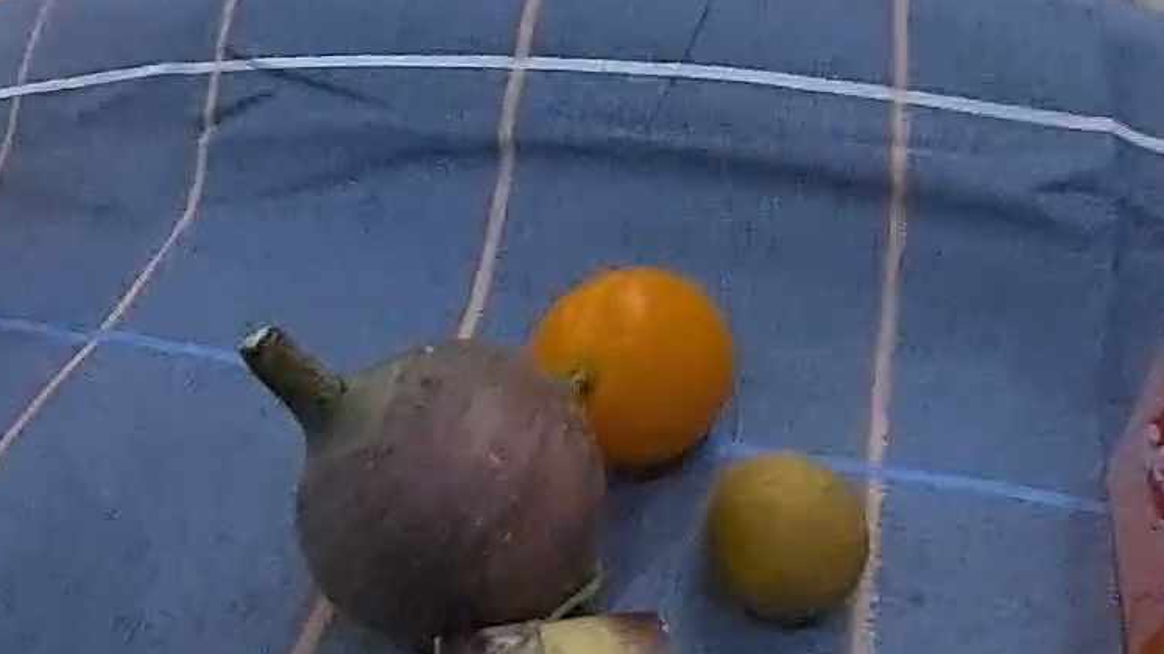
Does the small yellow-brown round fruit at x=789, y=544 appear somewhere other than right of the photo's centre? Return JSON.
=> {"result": "no"}
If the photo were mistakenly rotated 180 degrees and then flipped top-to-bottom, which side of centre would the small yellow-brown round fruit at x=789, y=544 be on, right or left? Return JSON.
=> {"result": "left"}
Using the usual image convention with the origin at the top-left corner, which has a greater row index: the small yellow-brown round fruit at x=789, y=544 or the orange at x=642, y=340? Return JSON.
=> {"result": "the small yellow-brown round fruit"}
